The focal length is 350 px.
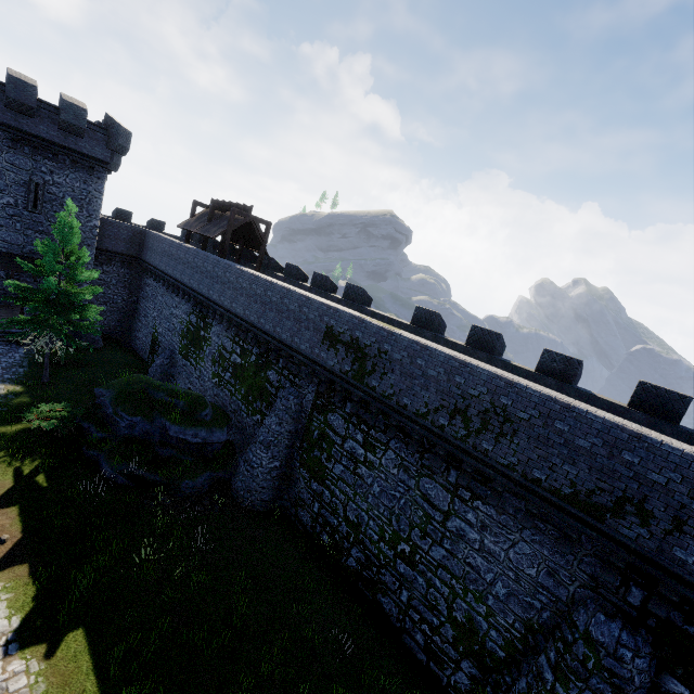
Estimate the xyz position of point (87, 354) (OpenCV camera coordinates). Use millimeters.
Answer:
(-20056, 544, 26797)

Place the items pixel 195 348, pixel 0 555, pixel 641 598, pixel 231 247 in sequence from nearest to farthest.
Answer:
pixel 641 598 → pixel 0 555 → pixel 195 348 → pixel 231 247

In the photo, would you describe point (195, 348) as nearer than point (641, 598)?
No

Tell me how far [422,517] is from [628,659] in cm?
583

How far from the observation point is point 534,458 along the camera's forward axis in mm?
9562

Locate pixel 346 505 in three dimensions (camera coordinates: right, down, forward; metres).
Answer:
(-0.02, 6.65, 14.53)

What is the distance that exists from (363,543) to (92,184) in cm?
2987

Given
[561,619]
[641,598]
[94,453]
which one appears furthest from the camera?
[94,453]

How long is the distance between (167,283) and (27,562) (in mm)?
20624

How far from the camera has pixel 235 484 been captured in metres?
16.7

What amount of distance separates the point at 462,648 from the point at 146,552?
11.4 m

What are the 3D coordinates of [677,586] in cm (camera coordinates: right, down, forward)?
(729, 528, 766)

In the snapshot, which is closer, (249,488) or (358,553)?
(358,553)

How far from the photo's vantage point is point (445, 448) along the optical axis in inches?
447

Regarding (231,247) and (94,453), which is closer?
(94,453)

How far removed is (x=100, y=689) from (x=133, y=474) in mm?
8099

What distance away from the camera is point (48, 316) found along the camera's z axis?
18422mm

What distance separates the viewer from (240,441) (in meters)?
20.0

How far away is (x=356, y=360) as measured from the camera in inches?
548

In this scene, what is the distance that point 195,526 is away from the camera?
1451cm

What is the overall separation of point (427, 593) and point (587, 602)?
493 cm

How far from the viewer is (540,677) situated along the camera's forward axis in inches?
350

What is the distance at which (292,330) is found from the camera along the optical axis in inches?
654
